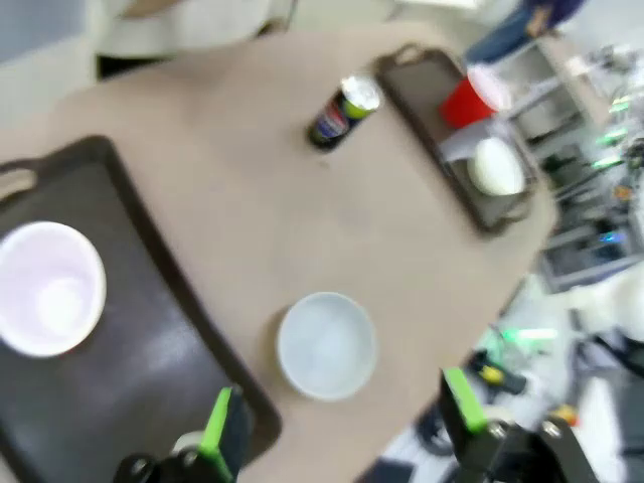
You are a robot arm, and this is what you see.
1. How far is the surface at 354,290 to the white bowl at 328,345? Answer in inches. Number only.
3.2
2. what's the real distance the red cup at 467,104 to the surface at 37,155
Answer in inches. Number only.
25.9
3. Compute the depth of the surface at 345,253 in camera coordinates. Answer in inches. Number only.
18.2
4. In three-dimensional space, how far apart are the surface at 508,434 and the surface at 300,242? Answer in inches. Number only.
14.2
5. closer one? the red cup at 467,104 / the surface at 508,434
surface at 508,434
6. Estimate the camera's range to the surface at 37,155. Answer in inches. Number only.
12.4
